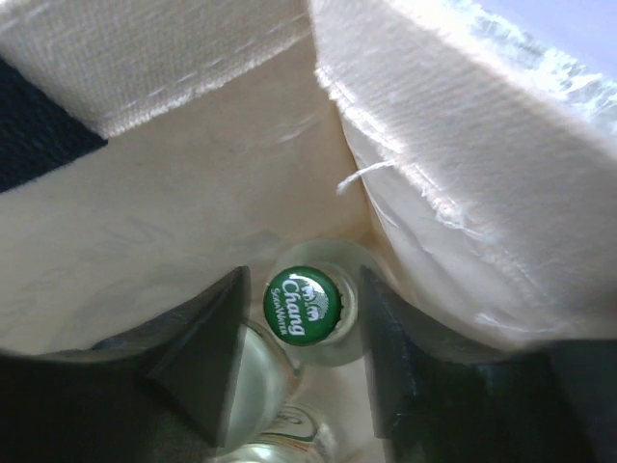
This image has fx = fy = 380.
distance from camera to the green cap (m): 0.129
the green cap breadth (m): 0.026
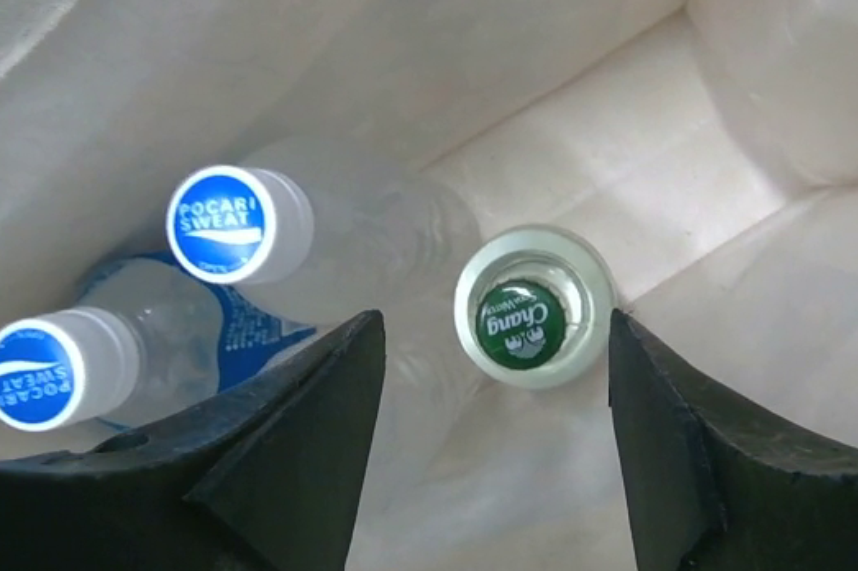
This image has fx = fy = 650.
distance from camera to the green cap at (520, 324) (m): 0.190
